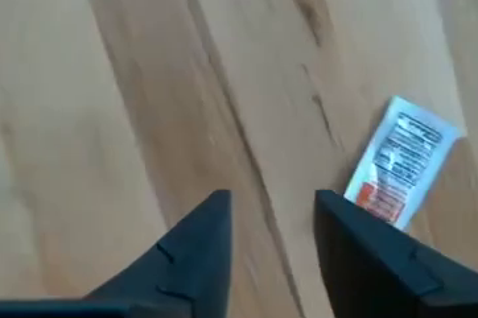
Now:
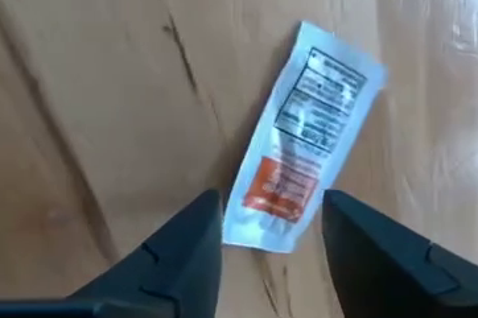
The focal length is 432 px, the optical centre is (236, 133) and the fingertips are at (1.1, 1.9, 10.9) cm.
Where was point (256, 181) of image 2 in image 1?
[359, 198]
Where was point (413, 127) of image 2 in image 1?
out of view
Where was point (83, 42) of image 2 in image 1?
[268, 106]
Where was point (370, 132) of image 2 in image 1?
[456, 171]
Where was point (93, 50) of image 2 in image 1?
[273, 110]
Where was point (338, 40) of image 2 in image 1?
[420, 108]
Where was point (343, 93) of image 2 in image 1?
[424, 144]
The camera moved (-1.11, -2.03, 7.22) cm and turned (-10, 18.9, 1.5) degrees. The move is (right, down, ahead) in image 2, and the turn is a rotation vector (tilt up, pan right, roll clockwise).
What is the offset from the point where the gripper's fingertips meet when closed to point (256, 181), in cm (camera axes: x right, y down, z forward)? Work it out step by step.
In image 1: (359, 198)
Lens distortion: small
Corrected for the turn = (359, 198) rotated by (10, -18.9, -1.5) degrees = (213, 119)
Shift in y = 119 − 181 = -62 px
Pixels from centre = 119 − 133 = -14 px
Depth = (focal length × move down − pixels from centre × move ahead) / shift = (432 × (-2.03) − (-14) × 7.22) / (-62) = (-876.96 − (-101.08)) / (-62) = -775.88 / (-62) = 12.5 cm
Right of the camera = (x − centre x) × depth / focal length = (256 − 236) × 12.5 / 432 = 0.6 cm
Down from the camera = (y − centre y) × depth / focal length = (181 − 133) × 12.5 / 432 = 1.4 cm
Offset = (right, down, depth) − fingertips = (0.6, 1.4, 12.5) − (1.1, 1.9, 10.9) = (-0.5, -0.5, 1.6) cm
Between the fingers? no
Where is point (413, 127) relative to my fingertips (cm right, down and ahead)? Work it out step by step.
In image 1: out of view, so can't triangulate
Estimated depth ≈ 14.1 cm
Right of the camera = (x − centre x) × depth / focal length = (413 − 236) × 14.1 / 432 = 5.8 cm
Down from the camera = (y − centre y) × depth / focal length = (127 − 133) × 14.1 / 432 = -0.2 cm
Offset = (right, down, depth) − fingertips = (5.8, -0.2, 14.1) − (1.1, 1.9, 10.9) = (4.7, -2.1, 3.2) cm
Between the fingers? no
